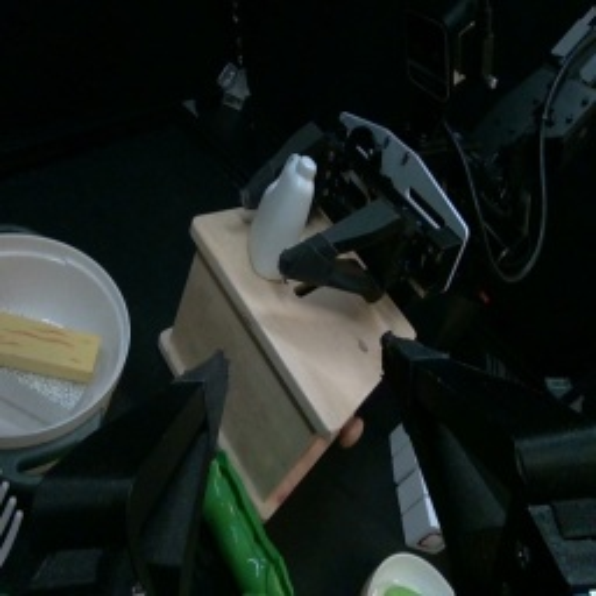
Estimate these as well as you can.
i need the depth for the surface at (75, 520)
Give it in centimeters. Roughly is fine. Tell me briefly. Roughly 7 centimetres.
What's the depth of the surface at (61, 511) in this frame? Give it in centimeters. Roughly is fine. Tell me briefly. 7 centimetres or so.
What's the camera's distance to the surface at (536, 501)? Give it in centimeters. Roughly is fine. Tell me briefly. About 7 centimetres.
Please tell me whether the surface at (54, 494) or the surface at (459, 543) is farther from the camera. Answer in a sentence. It's the surface at (459, 543).
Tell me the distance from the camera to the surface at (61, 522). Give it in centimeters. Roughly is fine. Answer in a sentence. I'd estimate 7 centimetres.
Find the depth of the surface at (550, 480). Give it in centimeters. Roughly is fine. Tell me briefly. 7 centimetres or so.
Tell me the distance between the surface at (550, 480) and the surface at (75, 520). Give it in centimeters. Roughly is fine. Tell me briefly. 9 centimetres or so.
